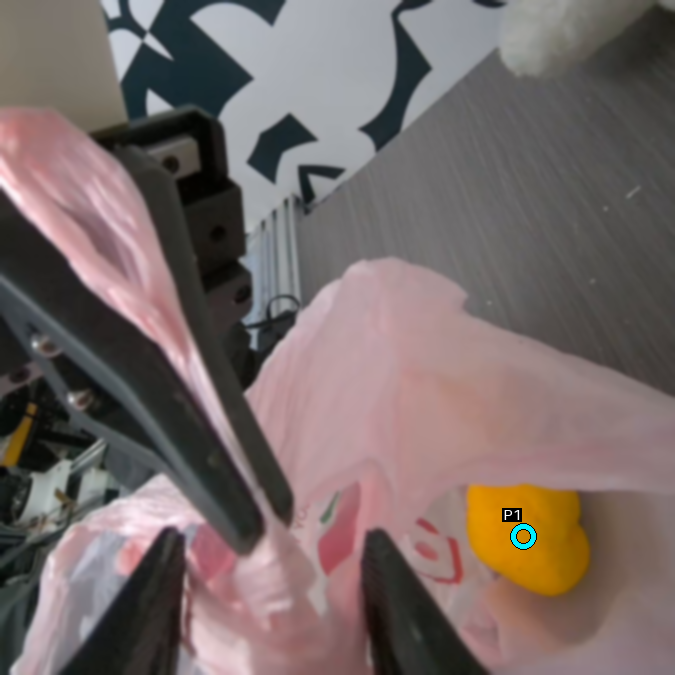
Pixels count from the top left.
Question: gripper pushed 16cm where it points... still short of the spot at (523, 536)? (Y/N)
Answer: N

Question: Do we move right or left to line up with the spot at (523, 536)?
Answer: right

